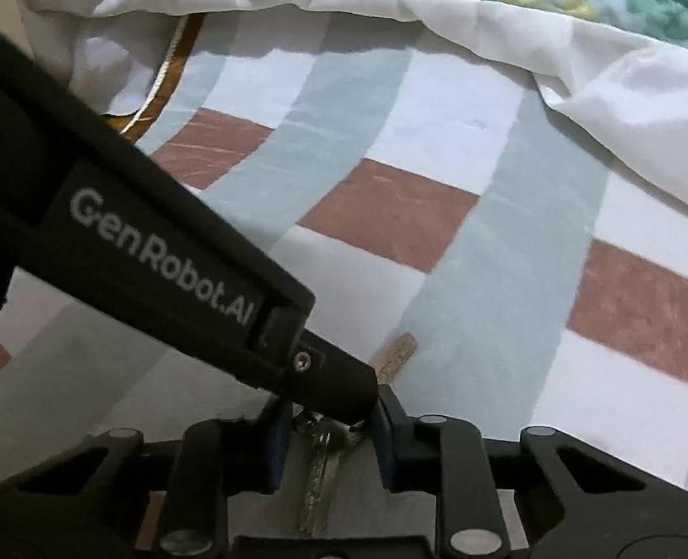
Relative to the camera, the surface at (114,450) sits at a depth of 0.080 meters.
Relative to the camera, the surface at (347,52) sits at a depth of 0.295 meters.
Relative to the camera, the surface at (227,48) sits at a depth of 0.321 meters.
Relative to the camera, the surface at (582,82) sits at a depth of 0.233 meters.
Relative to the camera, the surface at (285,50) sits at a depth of 0.309 meters.
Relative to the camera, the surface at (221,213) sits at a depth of 0.252 meters.
